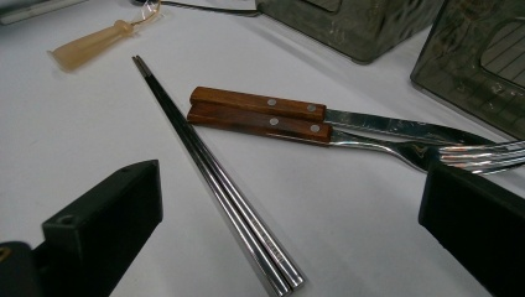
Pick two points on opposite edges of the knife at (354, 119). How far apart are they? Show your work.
Real span ~ 19.5 cm
Edge pixels: (192, 93), (492, 142)
Span in pixels = sqrt((492 - 192)**2 + (142 - 93)**2) = 304 px
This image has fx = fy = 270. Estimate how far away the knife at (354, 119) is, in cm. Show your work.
Distance = focal length * real span / span in pixels = 270 * 19.5 / 304 = 17.3 cm
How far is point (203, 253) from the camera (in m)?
0.134
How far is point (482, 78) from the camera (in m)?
0.161
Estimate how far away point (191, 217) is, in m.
0.147
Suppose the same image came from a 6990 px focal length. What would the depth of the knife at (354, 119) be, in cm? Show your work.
Distance = focal length * real span / span in pixels = 6990 * 19.5 / 304 = 448.4 cm
